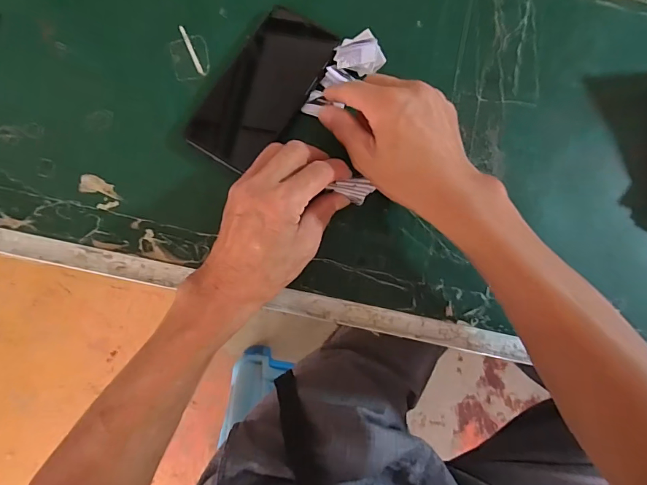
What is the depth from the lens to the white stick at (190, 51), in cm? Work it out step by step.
Edges: (180, 25), (202, 76)
Physical span parallel to the image plane ~ 5.1 cm
Span in pixels = sqrt((202 - 180)**2 + (76 - 25)**2) = 56 px
Focal length ~ 410 px
Depth = focal length * physical span / span in pixels = 410 * 5.1 / 56 = 37.3 cm
